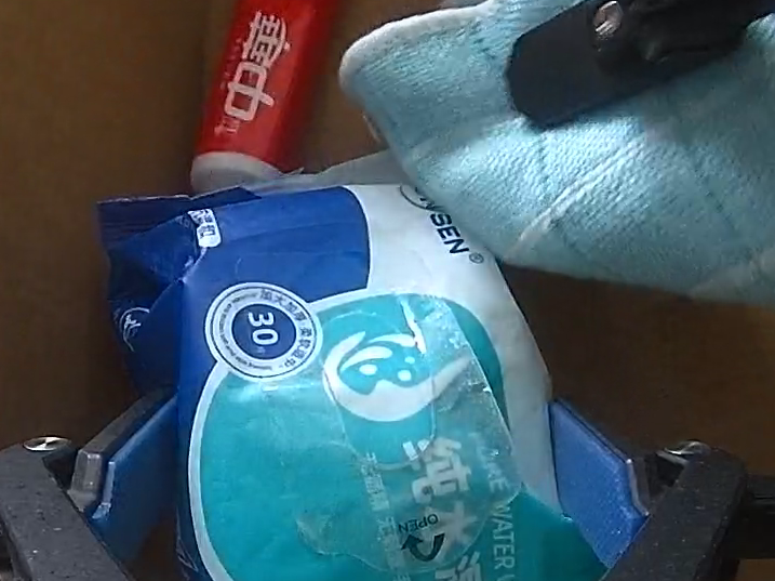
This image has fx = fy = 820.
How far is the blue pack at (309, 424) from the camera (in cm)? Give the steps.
True span ≈ 6.0 cm
Edge pixels: (182, 460), (540, 360)
Apparent span = √((540 − 182)² + (460 − 360)²) = 372 px
Depth = focal length × true span ÷ apparent span = 820 × 6.0 ÷ 372 = 13.2 cm
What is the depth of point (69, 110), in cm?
18.4
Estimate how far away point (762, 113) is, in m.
0.127
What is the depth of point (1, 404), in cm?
15.0
